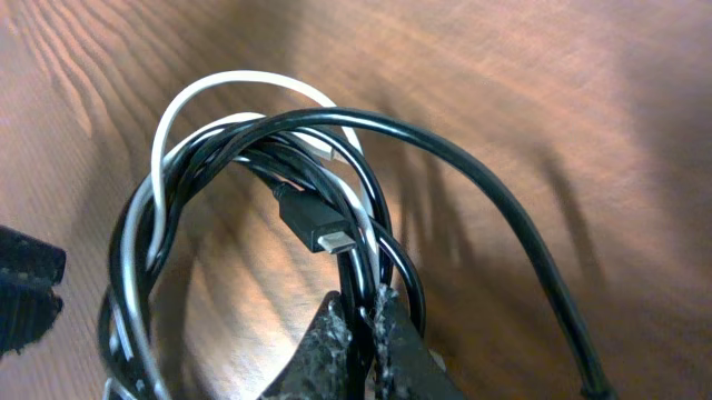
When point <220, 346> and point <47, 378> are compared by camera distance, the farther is point <47, 378>.
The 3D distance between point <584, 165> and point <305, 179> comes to 9 cm.
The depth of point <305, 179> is 10 cm.
